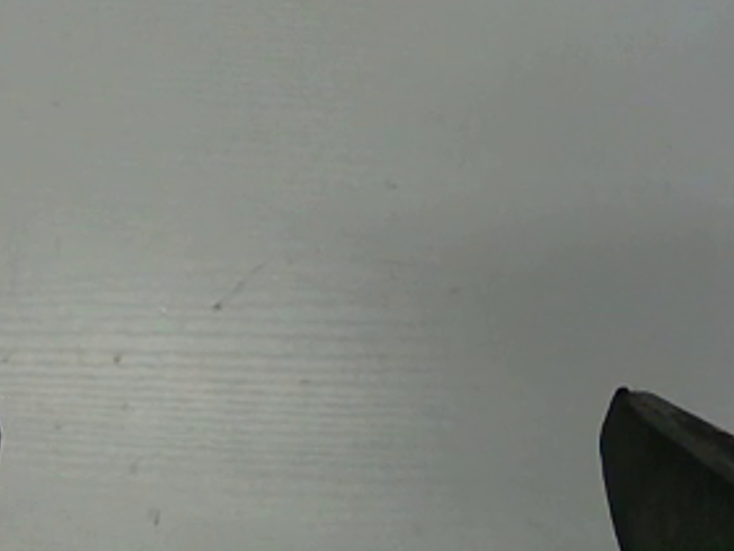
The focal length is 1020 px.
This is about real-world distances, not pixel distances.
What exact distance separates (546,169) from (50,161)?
16.2cm

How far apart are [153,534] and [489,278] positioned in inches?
5.11

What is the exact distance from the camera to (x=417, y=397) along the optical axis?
31.4 cm

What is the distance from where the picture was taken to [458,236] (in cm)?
32.5

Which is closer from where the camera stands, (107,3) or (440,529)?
(440,529)

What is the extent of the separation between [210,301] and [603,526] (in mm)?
137

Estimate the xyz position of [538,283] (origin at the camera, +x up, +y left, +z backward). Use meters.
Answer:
(-0.002, -0.053, -0.321)

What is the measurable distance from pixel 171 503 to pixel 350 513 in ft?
0.18

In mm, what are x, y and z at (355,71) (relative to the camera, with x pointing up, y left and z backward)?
(67, 4, -338)

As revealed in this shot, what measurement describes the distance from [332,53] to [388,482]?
0.14m

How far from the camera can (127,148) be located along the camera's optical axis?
0.33m

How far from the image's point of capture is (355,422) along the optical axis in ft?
1.02

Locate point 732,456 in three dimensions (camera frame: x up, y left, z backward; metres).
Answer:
(-0.020, -0.040, -0.114)

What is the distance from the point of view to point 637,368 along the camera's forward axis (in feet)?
1.03

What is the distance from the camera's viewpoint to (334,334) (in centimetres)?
31.8

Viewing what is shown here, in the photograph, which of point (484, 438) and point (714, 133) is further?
point (714, 133)

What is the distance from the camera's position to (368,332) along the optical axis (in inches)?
12.54

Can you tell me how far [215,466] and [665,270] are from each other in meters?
0.15

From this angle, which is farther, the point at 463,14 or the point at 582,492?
the point at 463,14

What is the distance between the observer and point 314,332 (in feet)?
1.05

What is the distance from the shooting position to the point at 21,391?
316 mm
